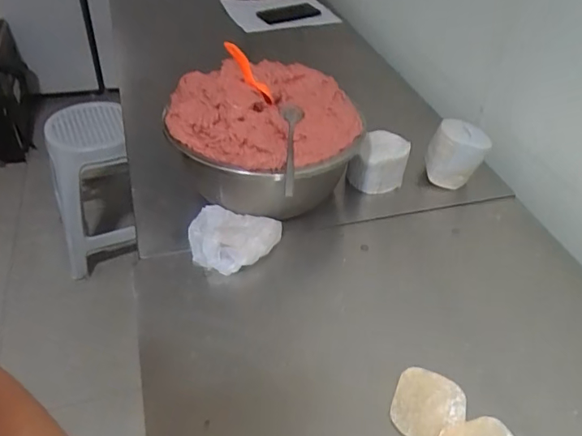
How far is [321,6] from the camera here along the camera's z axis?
1593 millimetres

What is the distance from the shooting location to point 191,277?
0.658m

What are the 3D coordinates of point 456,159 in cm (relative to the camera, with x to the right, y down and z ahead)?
(25.9, -9.2, 78.3)

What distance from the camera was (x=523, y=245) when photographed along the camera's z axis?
72.6 cm

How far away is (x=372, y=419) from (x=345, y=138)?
0.375 metres

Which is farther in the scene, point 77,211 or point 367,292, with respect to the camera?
point 77,211

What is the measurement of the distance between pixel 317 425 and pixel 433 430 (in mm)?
121

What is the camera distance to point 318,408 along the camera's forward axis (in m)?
0.528

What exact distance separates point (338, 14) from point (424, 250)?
0.987m

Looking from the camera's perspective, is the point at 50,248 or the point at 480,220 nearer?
the point at 480,220

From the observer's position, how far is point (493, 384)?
0.566m

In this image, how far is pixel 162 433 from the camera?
49.7 centimetres

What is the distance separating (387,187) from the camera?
799mm

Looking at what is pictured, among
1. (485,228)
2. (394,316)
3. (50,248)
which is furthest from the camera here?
(50,248)

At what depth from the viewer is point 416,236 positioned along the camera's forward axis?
2.441 feet

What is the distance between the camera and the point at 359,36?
136.8 centimetres

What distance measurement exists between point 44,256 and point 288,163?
1395 mm

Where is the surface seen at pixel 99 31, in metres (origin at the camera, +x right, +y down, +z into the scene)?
(-0.911, -0.890, 2.377)

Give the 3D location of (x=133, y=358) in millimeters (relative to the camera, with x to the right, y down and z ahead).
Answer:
(-479, 428, 1520)

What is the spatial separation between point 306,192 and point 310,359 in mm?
215

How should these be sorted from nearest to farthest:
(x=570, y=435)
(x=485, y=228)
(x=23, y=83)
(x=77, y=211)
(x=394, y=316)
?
1. (x=570, y=435)
2. (x=394, y=316)
3. (x=485, y=228)
4. (x=77, y=211)
5. (x=23, y=83)

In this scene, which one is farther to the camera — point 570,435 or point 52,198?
point 52,198

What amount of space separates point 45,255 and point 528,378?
1.616m
